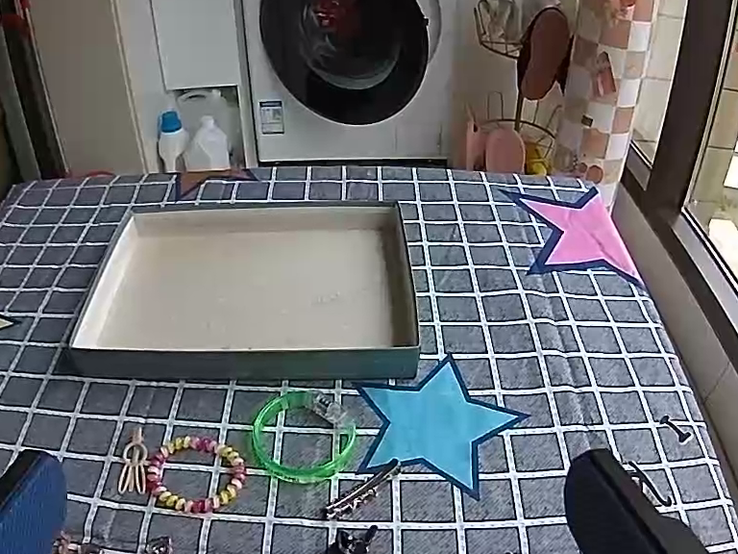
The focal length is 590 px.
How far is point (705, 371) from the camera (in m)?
1.070
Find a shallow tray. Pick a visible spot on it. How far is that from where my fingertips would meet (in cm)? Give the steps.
Where the fingertips would meet: at (317, 450), depth ≈ 12.9 cm
Shallow tray: at (278, 292), depth ≈ 54.8 cm
Forward = object depth − fingertip depth = 54.8 − 12.9 = 41.9 cm
Right of the fingertips ≈ -3.3 cm
Down from the fingertips ≈ -3.1 cm
Total distance = √(forward² + right² + down²) = √(41.9² + (-3.3)² + (-3.1)²) = 42.1 cm
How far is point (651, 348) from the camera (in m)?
0.472
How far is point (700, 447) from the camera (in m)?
0.388
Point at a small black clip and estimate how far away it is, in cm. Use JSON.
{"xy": [347, 553], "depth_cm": 34.5}
